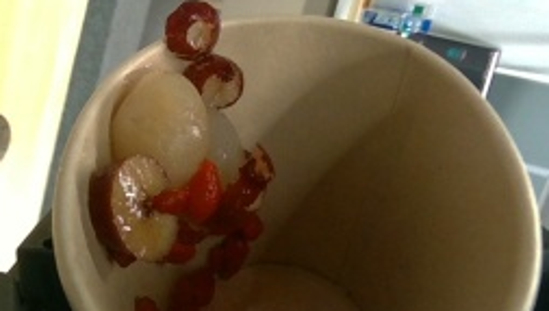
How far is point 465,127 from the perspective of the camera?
0.090 metres

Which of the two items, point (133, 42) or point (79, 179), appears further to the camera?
point (133, 42)

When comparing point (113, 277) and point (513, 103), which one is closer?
point (113, 277)

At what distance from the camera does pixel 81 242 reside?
0.071 meters

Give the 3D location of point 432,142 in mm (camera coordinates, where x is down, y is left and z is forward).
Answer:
(-3, -31, 97)

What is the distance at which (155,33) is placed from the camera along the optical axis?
1.727 m

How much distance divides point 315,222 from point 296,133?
0.108 feet

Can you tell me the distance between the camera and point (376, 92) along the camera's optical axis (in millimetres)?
108

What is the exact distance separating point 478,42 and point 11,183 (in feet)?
5.411

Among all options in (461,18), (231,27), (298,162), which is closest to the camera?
(231,27)

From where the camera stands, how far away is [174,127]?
0.280 ft

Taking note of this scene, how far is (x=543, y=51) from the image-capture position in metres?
1.626

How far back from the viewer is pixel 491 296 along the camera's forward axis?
2.96 inches

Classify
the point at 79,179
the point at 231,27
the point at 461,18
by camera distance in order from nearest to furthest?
the point at 79,179
the point at 231,27
the point at 461,18

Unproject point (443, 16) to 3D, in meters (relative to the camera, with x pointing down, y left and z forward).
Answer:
(-0.429, -0.518, 1.517)

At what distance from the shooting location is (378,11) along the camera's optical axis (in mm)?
1478

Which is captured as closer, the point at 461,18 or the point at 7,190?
the point at 7,190

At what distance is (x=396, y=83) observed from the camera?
10.2 centimetres

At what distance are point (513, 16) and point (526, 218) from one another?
1504 millimetres

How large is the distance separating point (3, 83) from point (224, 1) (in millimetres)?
1206

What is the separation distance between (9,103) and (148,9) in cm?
138.1

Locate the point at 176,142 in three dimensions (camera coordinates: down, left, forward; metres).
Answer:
(-0.002, 0.018, 0.085)
